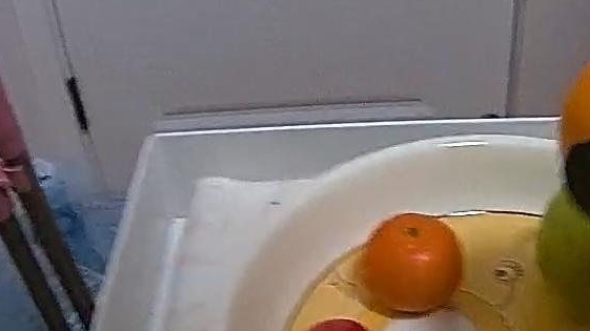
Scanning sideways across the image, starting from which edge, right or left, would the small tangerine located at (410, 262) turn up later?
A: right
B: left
B
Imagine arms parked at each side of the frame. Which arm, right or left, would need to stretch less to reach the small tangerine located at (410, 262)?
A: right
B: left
A
